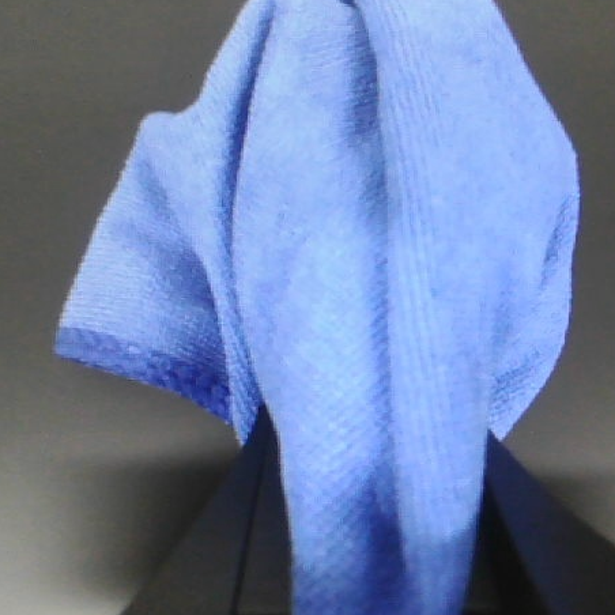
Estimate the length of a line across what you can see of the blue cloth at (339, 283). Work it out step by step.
Actual size ~ 9.3 cm
Edge pixels: (111, 196), (553, 365)
Size in the image = sqrt((553 - 111)**2 + (365 - 196)**2) = 473 px
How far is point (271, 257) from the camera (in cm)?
10.3
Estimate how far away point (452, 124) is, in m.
0.105
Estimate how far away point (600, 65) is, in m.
0.163
